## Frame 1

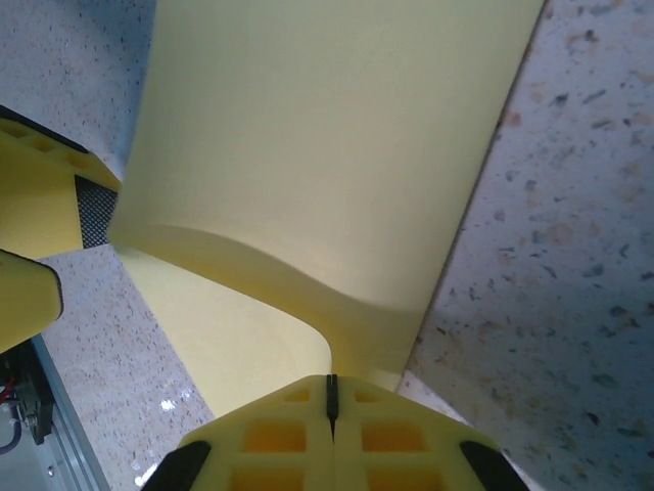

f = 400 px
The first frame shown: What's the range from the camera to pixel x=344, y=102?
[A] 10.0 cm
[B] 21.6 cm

[A] 10.0 cm

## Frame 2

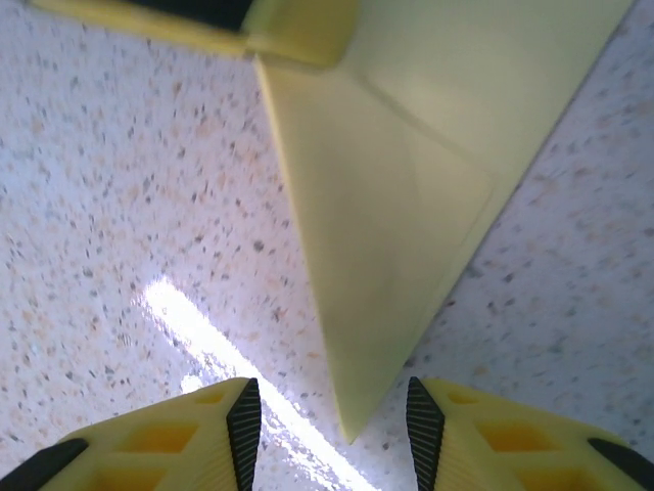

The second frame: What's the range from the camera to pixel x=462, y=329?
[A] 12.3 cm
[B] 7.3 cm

[A] 12.3 cm

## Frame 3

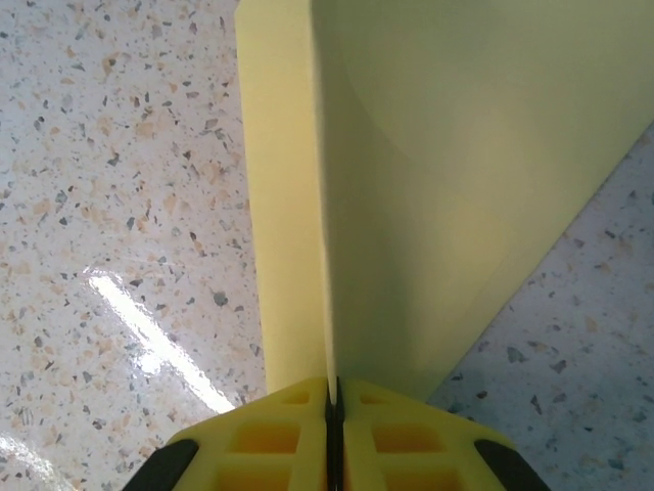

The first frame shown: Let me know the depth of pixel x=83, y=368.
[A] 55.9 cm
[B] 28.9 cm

[B] 28.9 cm

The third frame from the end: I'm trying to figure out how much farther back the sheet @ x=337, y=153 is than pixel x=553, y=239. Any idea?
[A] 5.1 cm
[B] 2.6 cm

[B] 2.6 cm

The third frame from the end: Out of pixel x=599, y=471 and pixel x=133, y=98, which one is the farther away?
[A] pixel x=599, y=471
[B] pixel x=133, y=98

[B] pixel x=133, y=98

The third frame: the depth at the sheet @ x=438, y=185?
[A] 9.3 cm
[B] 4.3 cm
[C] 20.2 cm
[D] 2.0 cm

[A] 9.3 cm

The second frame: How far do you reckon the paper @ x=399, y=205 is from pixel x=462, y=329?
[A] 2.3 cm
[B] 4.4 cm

[B] 4.4 cm

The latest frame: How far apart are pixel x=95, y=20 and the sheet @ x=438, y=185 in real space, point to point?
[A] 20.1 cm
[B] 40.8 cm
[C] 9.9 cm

[C] 9.9 cm

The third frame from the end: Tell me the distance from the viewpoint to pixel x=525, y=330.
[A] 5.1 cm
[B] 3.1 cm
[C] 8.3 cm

[C] 8.3 cm

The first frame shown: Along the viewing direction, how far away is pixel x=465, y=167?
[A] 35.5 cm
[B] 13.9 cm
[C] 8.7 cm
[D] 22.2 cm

[C] 8.7 cm

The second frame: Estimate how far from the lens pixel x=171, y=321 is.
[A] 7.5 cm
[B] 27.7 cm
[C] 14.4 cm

[C] 14.4 cm

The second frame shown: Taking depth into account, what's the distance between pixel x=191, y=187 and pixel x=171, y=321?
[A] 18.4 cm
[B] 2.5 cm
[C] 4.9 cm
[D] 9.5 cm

[C] 4.9 cm

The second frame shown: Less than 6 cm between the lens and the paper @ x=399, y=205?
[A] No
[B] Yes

[A] No

